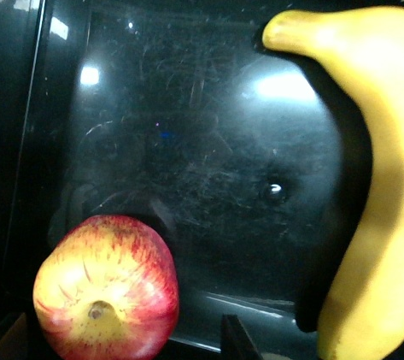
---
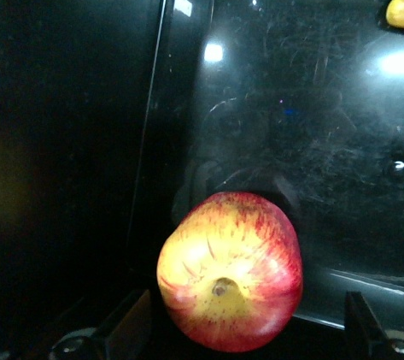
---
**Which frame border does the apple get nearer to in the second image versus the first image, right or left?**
right

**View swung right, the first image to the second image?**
no

